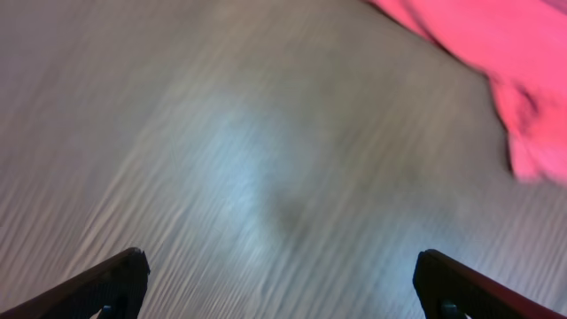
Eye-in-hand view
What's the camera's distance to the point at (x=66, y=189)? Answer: ~26.7 centimetres
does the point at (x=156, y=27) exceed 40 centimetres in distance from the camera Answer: no
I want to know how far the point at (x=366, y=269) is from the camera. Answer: ~24.7 centimetres
